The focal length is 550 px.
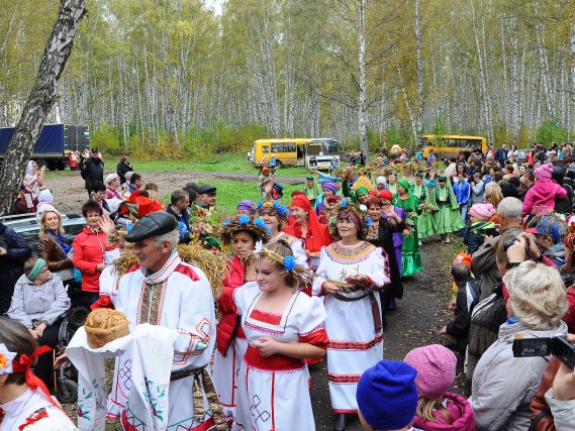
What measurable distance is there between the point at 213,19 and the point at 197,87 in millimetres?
7050

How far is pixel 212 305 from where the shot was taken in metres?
3.56

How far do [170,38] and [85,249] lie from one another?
36582 mm

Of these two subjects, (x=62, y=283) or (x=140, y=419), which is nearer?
(x=140, y=419)

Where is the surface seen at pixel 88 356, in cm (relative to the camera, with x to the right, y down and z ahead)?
(-111, 79, 321)

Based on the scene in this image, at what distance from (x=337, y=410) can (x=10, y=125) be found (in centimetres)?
3707

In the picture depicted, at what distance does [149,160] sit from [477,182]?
32.3 metres

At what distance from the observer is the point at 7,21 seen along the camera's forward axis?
2726 cm

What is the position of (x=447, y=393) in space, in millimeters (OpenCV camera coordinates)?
(762, 848, 2600)

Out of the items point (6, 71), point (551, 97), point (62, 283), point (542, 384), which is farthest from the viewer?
point (551, 97)

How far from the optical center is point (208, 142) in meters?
43.8

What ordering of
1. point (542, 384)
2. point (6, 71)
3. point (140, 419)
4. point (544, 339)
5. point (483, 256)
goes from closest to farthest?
point (544, 339) → point (542, 384) → point (140, 419) → point (483, 256) → point (6, 71)

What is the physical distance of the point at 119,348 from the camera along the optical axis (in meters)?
2.92

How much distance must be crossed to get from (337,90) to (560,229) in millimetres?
35821

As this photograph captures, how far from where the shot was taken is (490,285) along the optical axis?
176 inches

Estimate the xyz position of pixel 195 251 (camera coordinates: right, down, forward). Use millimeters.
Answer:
(-667, 264, 4101)

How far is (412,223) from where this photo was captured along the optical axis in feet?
30.8

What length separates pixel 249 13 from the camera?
4123 cm

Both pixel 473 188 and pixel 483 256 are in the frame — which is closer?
pixel 483 256

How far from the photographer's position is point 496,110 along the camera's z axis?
41.2m

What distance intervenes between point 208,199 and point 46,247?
2322 millimetres

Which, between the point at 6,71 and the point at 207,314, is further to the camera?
the point at 6,71

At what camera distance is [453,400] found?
2.58 m
